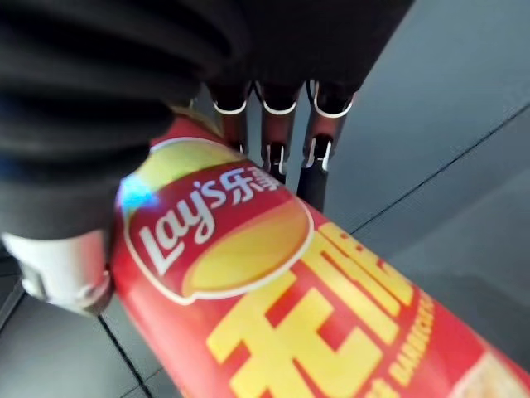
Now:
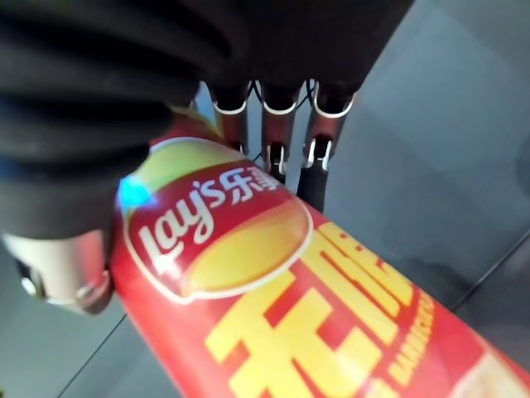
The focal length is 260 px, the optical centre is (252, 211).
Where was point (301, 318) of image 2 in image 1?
moved
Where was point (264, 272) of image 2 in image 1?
moved
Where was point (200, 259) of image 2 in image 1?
moved
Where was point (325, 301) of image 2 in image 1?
moved
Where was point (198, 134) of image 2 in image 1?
on the gripper
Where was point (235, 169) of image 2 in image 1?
on the gripper
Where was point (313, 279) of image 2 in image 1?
moved
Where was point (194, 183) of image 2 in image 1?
moved
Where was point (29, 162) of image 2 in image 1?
on the gripper
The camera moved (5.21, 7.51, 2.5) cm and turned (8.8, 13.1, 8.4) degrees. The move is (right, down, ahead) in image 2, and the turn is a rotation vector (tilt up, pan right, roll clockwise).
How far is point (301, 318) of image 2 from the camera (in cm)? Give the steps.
Match in image 1: it moved, so can't triangulate
Estimated depth ≈ 6.1 cm
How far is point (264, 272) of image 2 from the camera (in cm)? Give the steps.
Match in image 1: it moved, so can't triangulate
Estimated depth ≈ 6.6 cm
